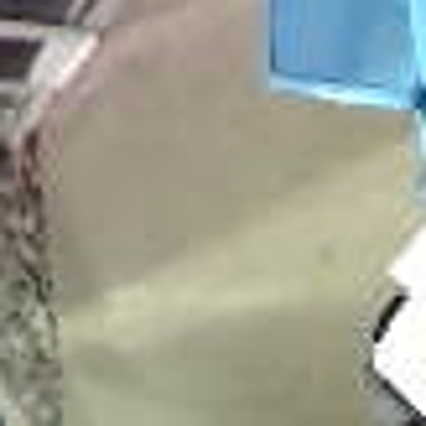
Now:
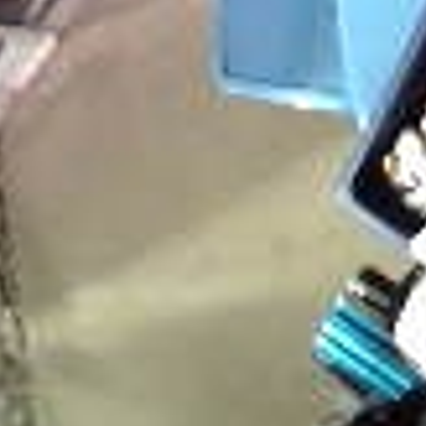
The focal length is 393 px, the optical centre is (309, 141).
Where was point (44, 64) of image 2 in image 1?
[84, 64]
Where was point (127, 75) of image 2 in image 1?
[169, 75]
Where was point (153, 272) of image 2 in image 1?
[191, 274]
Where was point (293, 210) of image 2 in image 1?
[338, 212]
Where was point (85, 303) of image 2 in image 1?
[122, 303]
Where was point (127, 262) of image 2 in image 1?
[165, 263]
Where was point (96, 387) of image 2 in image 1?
[128, 386]
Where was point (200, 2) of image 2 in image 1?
[242, 2]
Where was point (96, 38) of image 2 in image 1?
[137, 38]
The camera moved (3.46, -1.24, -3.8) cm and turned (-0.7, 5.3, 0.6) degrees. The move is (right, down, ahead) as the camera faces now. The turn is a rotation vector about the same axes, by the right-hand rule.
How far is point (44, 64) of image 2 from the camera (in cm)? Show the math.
Same point in image 1: (84, 64)
Lens distortion: too large to triangulate
Estimated depth ≈ 249.7 cm
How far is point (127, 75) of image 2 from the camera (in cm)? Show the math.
Same point in image 1: (169, 75)
Lens distortion: too large to triangulate
Estimated depth ≈ 192.1 cm
